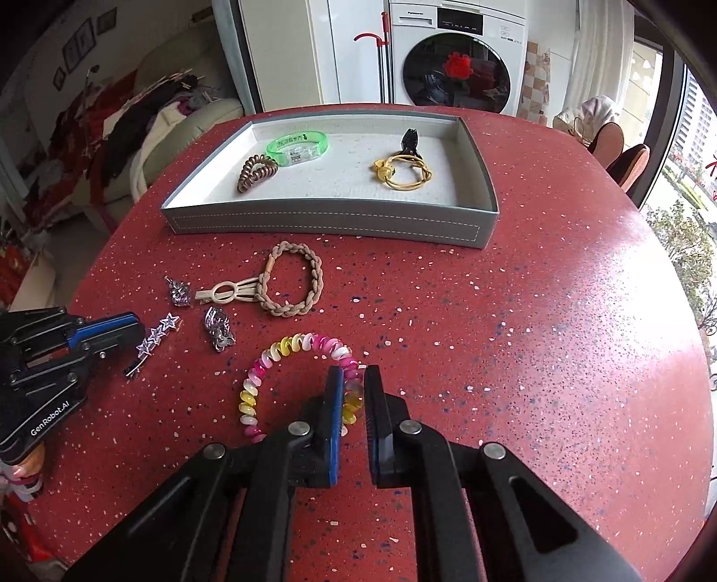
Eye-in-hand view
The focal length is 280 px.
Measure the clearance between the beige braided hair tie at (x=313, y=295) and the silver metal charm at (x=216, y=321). 2.3cm.
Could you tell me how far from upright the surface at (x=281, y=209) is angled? 4°.
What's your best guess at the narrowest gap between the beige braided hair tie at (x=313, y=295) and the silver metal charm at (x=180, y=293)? 5.8cm.
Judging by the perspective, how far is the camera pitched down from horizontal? 54°.
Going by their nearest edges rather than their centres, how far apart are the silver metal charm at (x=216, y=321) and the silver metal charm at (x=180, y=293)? 2.3cm.
